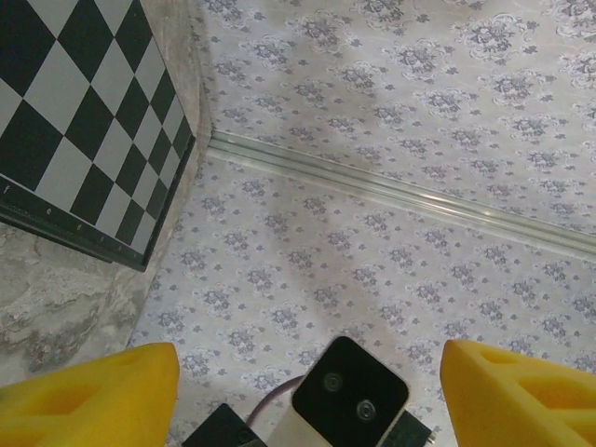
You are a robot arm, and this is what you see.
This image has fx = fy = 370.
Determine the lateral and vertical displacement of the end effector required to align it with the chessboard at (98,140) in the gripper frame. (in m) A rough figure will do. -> 0.15 left, then 0.01 up
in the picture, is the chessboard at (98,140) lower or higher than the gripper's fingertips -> higher
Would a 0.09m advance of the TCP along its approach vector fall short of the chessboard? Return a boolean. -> true
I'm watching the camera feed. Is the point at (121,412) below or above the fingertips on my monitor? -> below
